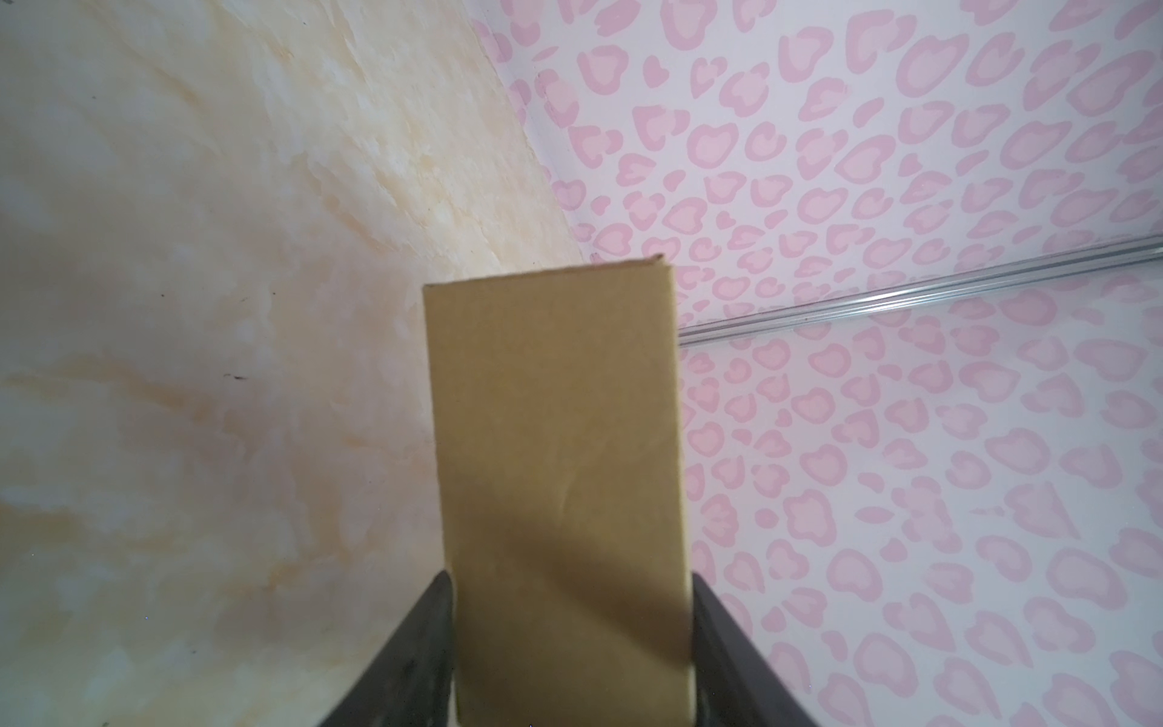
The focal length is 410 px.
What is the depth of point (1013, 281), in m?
0.74
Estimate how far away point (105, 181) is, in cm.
16.2
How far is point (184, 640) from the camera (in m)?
0.16
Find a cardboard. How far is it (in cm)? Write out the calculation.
Position in the image: (553, 441)
Opposite edges: (441, 510), (682, 492)
Apparent span = sqrt((682 - 441)^2 + (510 - 492)^2) = 242 px
Actual span ≈ 4.9 cm
Depth = focal length * actual span / apparent span = 410 * 4.9 / 242 = 8.3 cm
